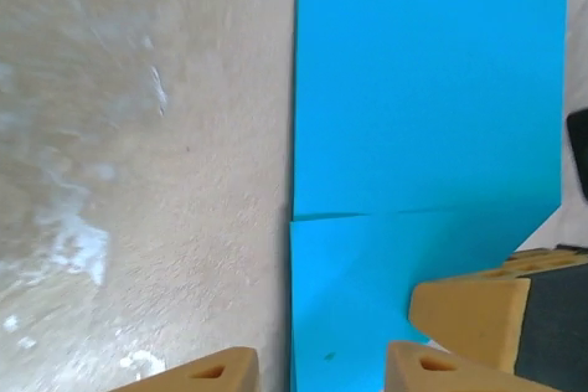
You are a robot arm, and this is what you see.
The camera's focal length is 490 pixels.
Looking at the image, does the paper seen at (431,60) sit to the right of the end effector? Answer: yes
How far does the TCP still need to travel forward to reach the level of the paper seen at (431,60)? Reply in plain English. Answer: The along-axis distance from the fingertips to the paper seen at (431,60) works out to 11.8 centimetres.
